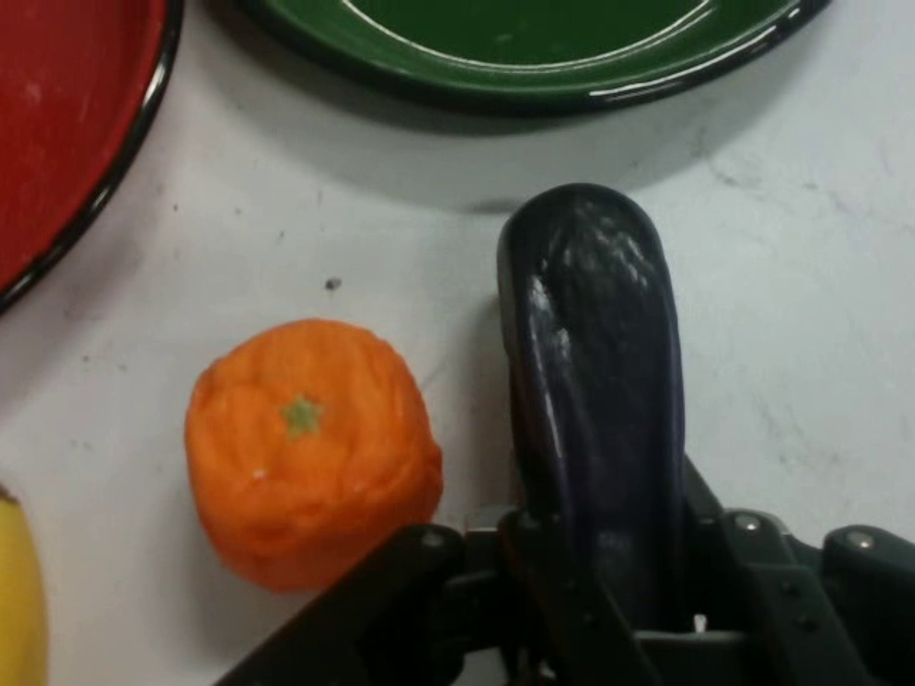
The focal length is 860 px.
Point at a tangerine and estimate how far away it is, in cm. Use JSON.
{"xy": [310, 452], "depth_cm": 18.1}
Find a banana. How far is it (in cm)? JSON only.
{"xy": [16, 600], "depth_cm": 19.8}
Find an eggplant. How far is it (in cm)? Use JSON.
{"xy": [601, 400], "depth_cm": 16.3}
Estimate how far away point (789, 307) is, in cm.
24.3
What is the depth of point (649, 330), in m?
0.168
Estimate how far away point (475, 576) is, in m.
0.133
